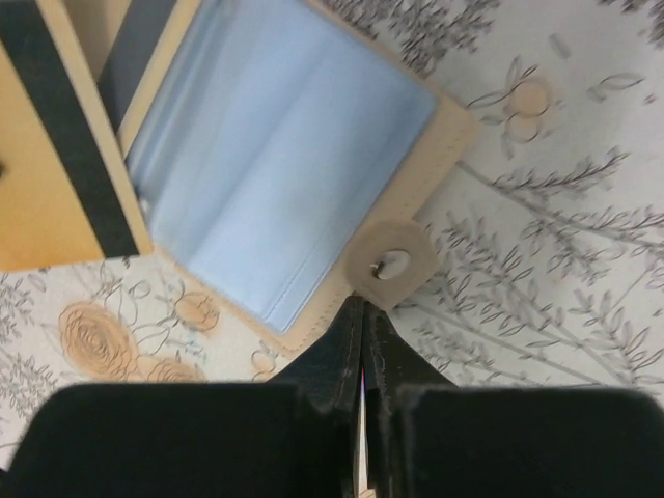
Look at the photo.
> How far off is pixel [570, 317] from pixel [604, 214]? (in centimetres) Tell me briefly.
approx 3.3 centimetres
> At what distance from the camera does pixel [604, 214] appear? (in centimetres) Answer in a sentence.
The depth is 11.9 centimetres.
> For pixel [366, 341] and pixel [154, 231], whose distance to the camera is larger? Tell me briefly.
Pixel [154, 231].
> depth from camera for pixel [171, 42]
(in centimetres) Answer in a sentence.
That's 14.0 centimetres.
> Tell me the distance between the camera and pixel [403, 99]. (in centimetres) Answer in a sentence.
The depth is 12.5 centimetres.
